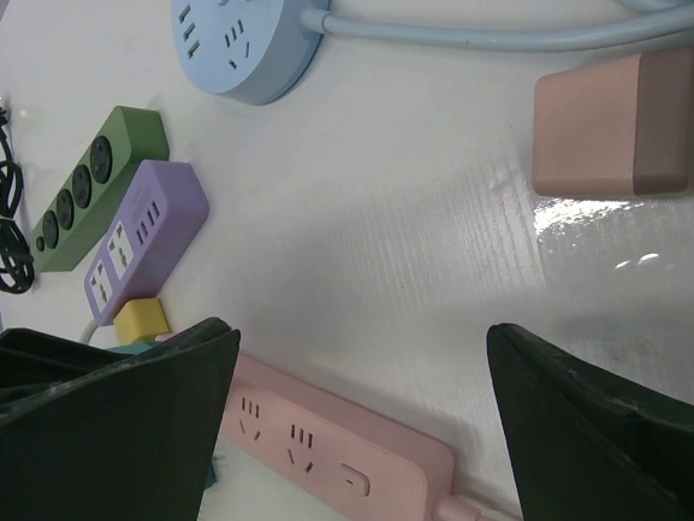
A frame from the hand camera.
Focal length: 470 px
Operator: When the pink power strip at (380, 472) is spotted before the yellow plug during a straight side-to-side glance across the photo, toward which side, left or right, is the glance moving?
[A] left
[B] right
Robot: A
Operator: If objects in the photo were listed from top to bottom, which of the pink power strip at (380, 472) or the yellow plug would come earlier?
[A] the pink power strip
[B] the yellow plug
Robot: B
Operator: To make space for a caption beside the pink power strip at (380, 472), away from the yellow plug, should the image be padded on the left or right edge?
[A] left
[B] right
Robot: B
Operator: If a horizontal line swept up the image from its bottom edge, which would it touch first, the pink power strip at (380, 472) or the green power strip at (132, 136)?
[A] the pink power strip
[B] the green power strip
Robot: A
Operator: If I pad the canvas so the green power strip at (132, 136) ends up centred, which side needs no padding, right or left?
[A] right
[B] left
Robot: A
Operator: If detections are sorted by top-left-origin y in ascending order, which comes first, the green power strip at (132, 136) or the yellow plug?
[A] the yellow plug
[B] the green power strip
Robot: B
